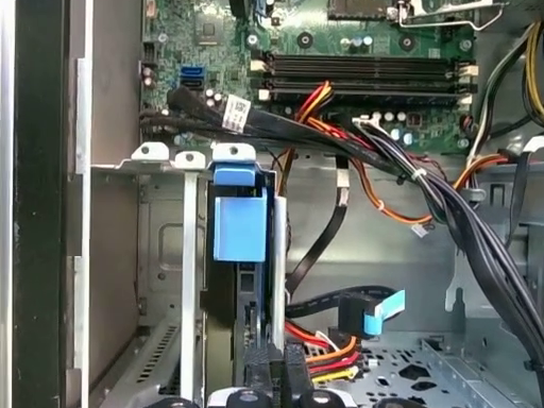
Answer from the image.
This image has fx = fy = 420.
Q1. farther from camera: the cage walls at <160, 253> than the point at <502, 223>? Yes or no?
A1. Yes

Q2. Is the point at <160, 149> nearer than 10 centimeters to the camera or not? Yes or no?
A2. No

Q3. The point at <2, 290> — depth in centimeters?
A3. 32.6 centimeters

Q4. At what distance from the camera does the point at <198, 357> appear in centimeters?
A4. 18.0 centimeters

Q5. Tell me the distance from the viewpoint to the point at <423, 336>. [centimeters]
A5. 33.8 centimeters

Q6. Please tell me the depth of the point at <97, 206> as seen from the camera. [centimeters]
A6. 22.9 centimeters

Q7. Judging from the image, how far is the point at <97, 206> from the cage walls at <160, 253> in centimeters?
A7. 10.2 centimeters

Q8. For this image, determine the depth of the point at <38, 54>. [centimeters]
A8. 14.9 centimeters

